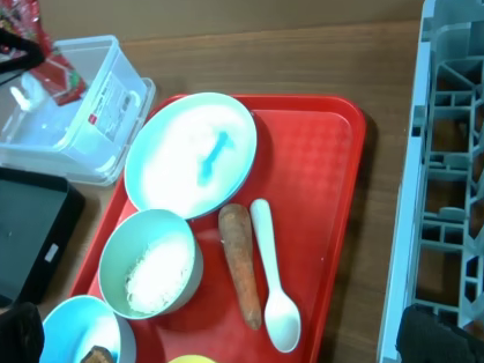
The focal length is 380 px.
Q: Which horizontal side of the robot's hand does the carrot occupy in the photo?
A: Right.
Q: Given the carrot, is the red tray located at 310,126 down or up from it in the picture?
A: Up.
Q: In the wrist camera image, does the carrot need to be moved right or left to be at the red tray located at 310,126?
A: Right.
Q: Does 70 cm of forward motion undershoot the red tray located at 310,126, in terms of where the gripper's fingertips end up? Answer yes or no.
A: No.
